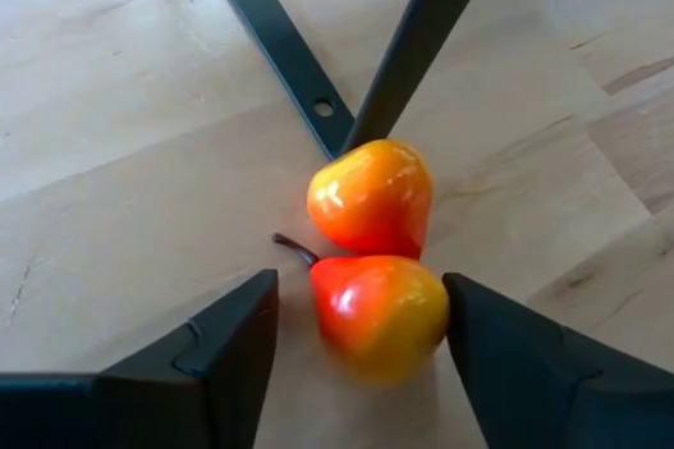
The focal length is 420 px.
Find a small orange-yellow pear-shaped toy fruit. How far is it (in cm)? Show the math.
Position in the image: (370, 191)
Edges: (309, 191), (431, 201)
Size in the image = √((431 - 309)² + (201 - 191)²) = 122 px
True size ≈ 3.0 cm
Distance from the camera = focal length × true size / size in the image = 420 × 3.0 / 122 = 10.3 cm
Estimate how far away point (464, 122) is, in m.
0.140
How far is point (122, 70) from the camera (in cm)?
12.5
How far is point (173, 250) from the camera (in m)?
0.109
